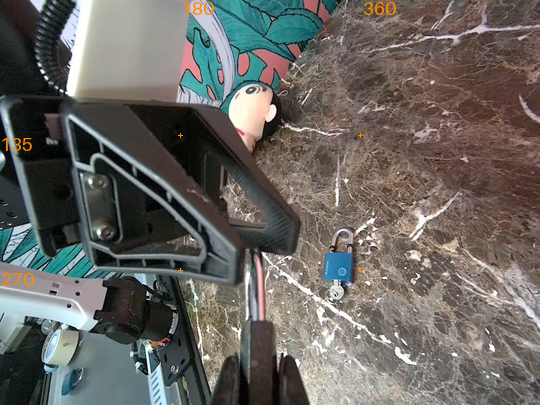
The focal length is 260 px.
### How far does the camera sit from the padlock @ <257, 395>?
Maybe 7.3 cm.

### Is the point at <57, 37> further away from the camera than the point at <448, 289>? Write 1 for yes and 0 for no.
0

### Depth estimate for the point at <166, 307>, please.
Its depth is about 47.4 cm.

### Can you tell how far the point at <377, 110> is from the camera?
Around 43.8 cm.

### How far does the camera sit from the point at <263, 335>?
About 8.2 cm from the camera.

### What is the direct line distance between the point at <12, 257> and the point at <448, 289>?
My estimate is 86.3 cm.

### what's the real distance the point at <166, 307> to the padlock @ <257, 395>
Close to 46.5 cm.

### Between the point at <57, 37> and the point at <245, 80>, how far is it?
I'd say 60.2 cm.

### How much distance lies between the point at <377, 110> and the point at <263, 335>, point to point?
Around 43.2 cm, point to point.

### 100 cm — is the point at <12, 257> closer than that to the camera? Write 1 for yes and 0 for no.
1

